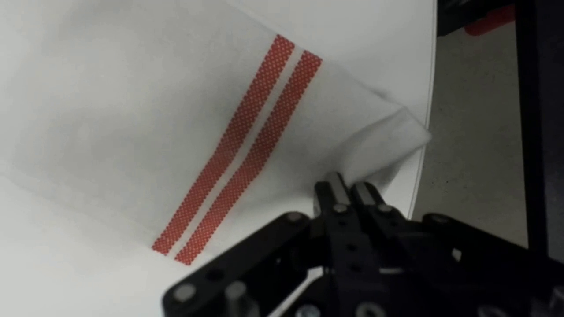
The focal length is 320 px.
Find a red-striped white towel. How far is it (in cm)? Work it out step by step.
Position in the image: (169, 102)
Endpoints: (143, 241), (263, 28)
Size in the image = sqrt((263 - 143)^2 + (241 - 28)^2) = 244 px
Actual size ≈ 14.2 cm
Distance = focal length * actual size / size in the image = 320 * 14.2 / 244 = 18.6 cm
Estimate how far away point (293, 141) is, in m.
0.172
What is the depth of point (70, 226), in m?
0.200
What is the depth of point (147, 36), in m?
0.168
